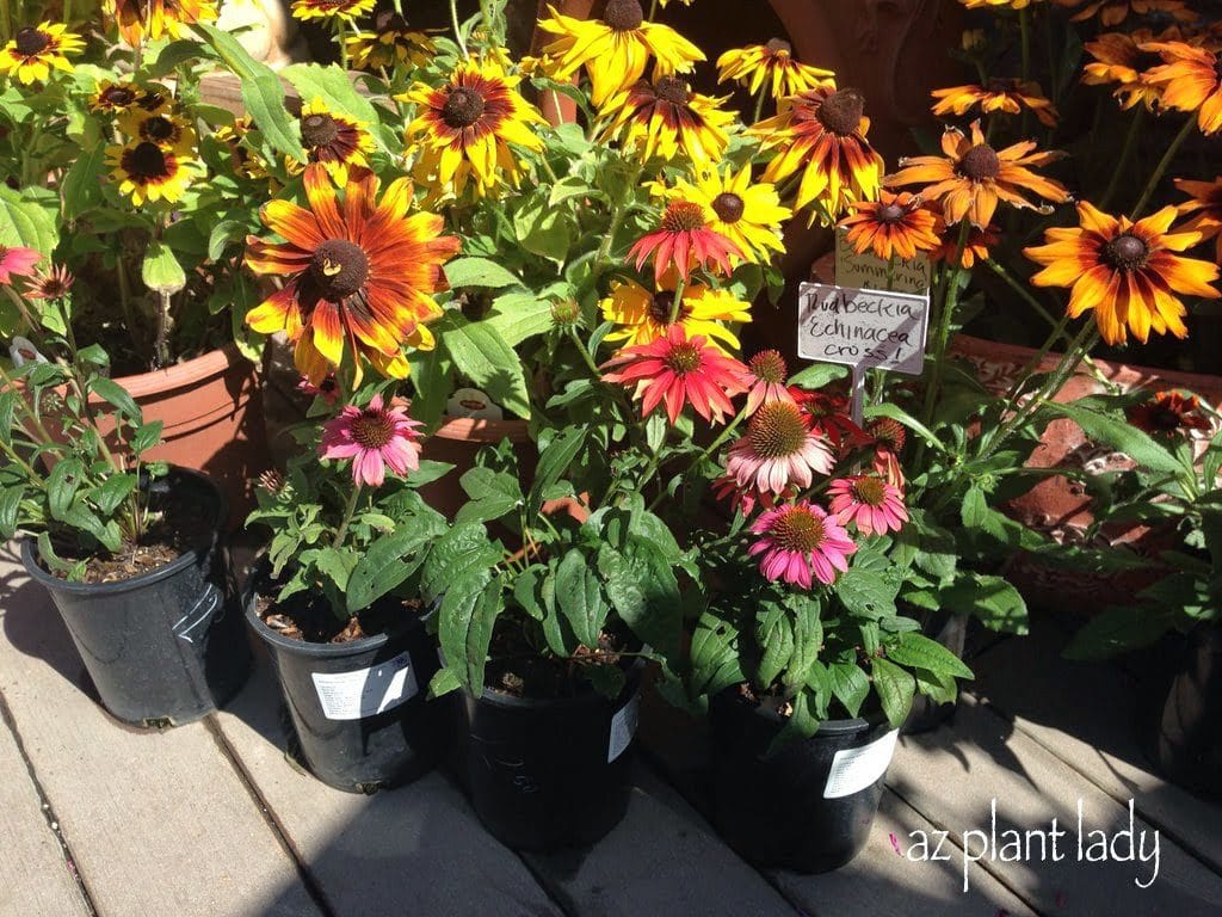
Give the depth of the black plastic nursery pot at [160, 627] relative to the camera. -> 1.21 meters
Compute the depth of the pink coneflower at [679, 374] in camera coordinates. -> 0.91 meters
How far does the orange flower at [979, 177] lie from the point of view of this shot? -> 0.96 meters
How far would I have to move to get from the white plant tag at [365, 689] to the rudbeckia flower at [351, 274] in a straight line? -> 0.37 meters
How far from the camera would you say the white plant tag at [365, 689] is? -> 1.12 meters
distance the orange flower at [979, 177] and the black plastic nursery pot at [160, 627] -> 0.72 meters
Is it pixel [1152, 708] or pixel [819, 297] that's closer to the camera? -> pixel [819, 297]
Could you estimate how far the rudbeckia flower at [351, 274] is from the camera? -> 0.87 meters
